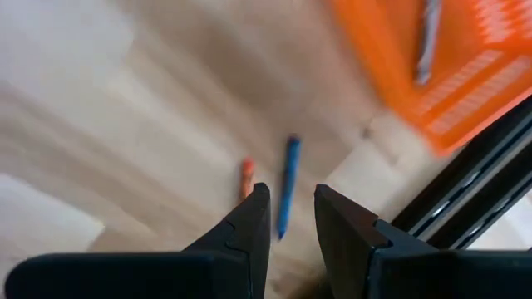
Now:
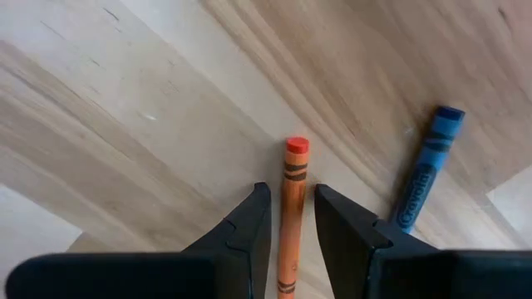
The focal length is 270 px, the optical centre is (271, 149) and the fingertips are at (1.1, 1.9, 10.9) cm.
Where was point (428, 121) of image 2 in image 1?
[287, 146]
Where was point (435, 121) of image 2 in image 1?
[290, 146]
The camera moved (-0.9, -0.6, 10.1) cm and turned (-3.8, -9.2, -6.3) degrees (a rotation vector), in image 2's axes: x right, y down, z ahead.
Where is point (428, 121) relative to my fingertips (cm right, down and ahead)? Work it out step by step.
Match in image 1: (287, 146)
Lens distortion: small
Corrected for the turn = (287, 146) rotated by (3.8, 9.2, 6.3) degrees = (333, 132)
Disparity in x = 333 - 428 = -95 px
Pixels from centre = 333 - 271 = 62 px
Depth = (focal length · move right - pixels from centre · move ahead) / disparity = (270 · (-0.9) - 62 · 10.1) / (-95) = (-243 - 626.2) / (-95) = -869.2 / (-95) = 9.1 cm
Right of the camera = (x - centre x) · depth / focal length = (428 - 271) · 9.1 / 270 = 5.3 cm
Down from the camera = (y - centre y) · depth / focal length = (121 - 149) · 9.1 / 270 = -0.9 cm
Offset = (right, down, depth) - fingertips = (5.3, -0.9, 9.1) - (1.1, 1.9, 10.9) = (4.2, -2.8, -1.8) cm
Between the fingers? no
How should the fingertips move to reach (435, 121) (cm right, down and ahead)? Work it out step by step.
Match in image 1: (290, 146)
Lens distortion: small
Corrected for the turn = (290, 146) rotated by (3.8, 9.2, 6.3) degrees = (336, 132)
Disparity in x = 336 - 435 = -99 px
Pixels from centre = 336 - 271 = 65 px
Depth = (focal length · move right - pixels from centre · move ahead) / disparity = (270 · (-0.9) - 65 · 10.1) / (-99) = (-243 - 656.5) / (-99) = -899.5 / (-99) = 9.1 cm
Right of the camera = (x - centre x) · depth / focal length = (435 - 271) · 9.1 / 270 = 5.5 cm
Down from the camera = (y - centre y) · depth / focal length = (121 - 149) · 9.1 / 270 = -0.9 cm
Offset = (right, down, depth) - fingertips = (5.5, -0.9, 9.1) - (1.1, 1.9, 10.9) = (4.4, -2.8, -1.8) cm
Between the fingers? no
